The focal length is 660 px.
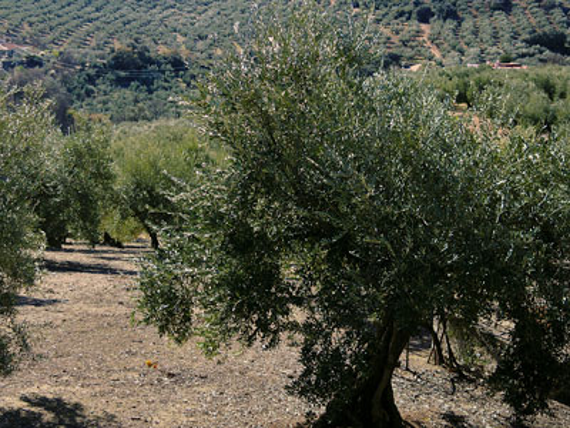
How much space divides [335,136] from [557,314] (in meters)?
3.64

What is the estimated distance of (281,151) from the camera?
910 centimetres

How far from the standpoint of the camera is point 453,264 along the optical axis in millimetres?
8095

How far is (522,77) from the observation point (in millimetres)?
57408

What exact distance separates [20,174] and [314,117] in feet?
20.7

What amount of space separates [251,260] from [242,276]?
25 centimetres

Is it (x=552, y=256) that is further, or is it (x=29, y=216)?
(x=29, y=216)

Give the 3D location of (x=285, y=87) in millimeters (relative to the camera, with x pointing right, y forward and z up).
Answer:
(5, 9397, 1800)

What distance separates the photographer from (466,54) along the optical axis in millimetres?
76492

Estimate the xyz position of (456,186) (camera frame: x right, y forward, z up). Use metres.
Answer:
(2.10, 8.31, 0.34)

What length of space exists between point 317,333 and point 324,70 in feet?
12.1

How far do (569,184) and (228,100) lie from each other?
4.84 meters

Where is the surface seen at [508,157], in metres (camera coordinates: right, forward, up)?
(3.00, 9.21, 0.76)

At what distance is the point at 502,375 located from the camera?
9.22 m

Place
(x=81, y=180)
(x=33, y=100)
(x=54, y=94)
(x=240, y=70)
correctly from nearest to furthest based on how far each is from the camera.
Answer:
(x=240, y=70), (x=33, y=100), (x=81, y=180), (x=54, y=94)

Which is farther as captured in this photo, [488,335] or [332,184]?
[488,335]

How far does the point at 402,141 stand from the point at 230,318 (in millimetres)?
3455

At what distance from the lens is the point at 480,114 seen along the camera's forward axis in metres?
10.0

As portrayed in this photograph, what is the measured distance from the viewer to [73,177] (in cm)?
2748

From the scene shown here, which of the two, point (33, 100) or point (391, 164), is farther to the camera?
point (33, 100)

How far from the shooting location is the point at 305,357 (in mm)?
9276

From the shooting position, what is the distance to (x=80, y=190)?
27780 mm

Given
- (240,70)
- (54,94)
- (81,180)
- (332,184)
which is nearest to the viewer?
(332,184)
